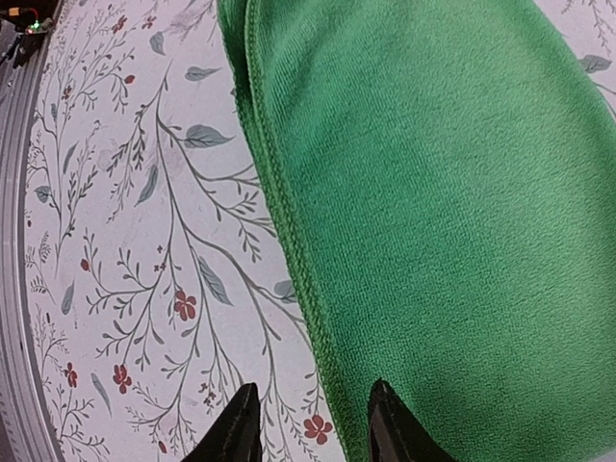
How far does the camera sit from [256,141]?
141 mm

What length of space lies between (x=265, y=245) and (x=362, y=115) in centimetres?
7.1

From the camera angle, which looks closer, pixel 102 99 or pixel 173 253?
pixel 173 253

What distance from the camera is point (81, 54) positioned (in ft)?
0.743

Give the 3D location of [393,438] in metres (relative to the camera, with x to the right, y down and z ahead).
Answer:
(0.019, 0.048, 0.063)

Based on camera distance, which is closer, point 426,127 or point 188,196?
point 426,127

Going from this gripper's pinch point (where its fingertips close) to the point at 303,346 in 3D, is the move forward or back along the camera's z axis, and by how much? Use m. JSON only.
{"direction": "forward", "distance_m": 0.043}

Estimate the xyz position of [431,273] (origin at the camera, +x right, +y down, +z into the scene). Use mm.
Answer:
(44, 16, 113)

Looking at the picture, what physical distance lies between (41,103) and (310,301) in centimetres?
33.2

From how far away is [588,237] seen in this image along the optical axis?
9.5cm

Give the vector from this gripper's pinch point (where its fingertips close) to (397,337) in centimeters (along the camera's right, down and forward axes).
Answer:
(3.1, -1.2, 2.1)

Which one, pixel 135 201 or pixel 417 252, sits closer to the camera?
pixel 417 252

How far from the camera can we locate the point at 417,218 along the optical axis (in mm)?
117

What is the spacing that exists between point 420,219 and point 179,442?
17.0 cm

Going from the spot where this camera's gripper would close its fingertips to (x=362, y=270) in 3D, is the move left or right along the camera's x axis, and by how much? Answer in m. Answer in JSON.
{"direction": "right", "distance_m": 0.018}

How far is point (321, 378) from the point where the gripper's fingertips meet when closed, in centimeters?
2.7

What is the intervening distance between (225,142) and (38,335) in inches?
8.83

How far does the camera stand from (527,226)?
104 mm

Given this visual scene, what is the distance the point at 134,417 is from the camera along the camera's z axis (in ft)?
0.518

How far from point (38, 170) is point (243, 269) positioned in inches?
9.21

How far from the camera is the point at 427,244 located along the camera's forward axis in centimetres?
11.5

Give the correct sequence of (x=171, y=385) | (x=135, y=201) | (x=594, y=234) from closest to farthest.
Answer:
(x=594, y=234) → (x=171, y=385) → (x=135, y=201)

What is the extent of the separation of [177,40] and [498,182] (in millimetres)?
209

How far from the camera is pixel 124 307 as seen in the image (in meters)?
0.167

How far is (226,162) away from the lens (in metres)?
0.158

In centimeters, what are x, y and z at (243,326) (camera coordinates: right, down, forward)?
(-3.0, 4.5, 14.5)

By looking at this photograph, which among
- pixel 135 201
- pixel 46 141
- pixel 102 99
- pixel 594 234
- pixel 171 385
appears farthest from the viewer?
pixel 46 141
